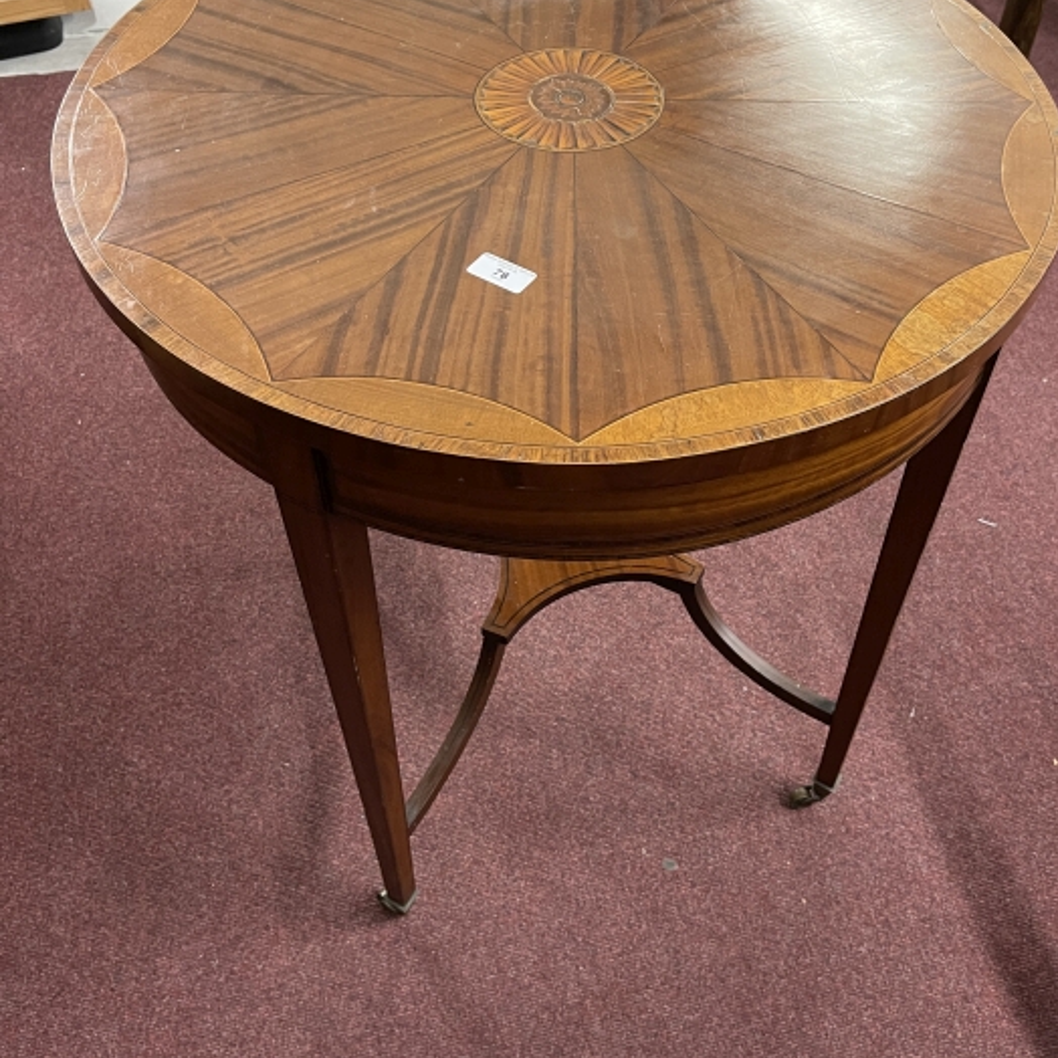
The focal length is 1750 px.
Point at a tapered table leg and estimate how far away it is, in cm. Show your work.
Location: (354, 671)
Opposite edges: (301, 481), (406, 909)
Apparent size = √((406 − 301)² + (909 − 481)²) = 441 px
Actual size ≈ 48.0 cm
Depth = focal length × actual size ÷ apparent size = 1750 × 48.0 ÷ 441 = 190.5 cm
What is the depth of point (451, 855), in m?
2.434
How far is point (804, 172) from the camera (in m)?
1.867
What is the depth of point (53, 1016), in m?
2.242
